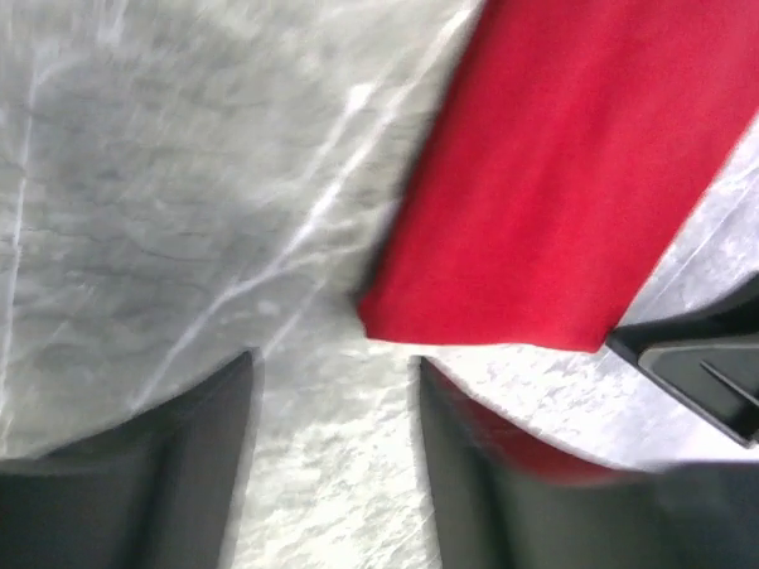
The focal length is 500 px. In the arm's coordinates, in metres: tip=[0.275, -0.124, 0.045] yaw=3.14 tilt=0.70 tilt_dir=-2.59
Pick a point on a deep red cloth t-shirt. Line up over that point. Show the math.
Deep red cloth t-shirt: pixel (591, 119)
Going straight down, the gripper lands at: (280, 315)
Gap right in the image ≈ 0.142 m
Gap up in the image ≈ 0.054 m
Image right, in the arm's axes = (cos(yaw), sin(yaw)) = (cos(3.14), sin(3.14)) = (-1.000, 0.002)
Image up, in the arm's axes = (-sin(yaw), cos(yaw)) = (-0.002, -1.000)
Move = gap right * image right + gap up * image up = 0.142 * (-1.000, 0.002) + 0.054 * (-0.002, -1.000) = (-0.142, -0.054) m
Target = tip + move = (0.275, -0.124) + (-0.142, -0.054) = (0.133, -0.178) m
Distance to move = sqrt((-0.142)^2 + (-0.054)^2) = 0.152 m
Lined up before moving (within 0.02 m)? 0.152 >= 0.02, so no
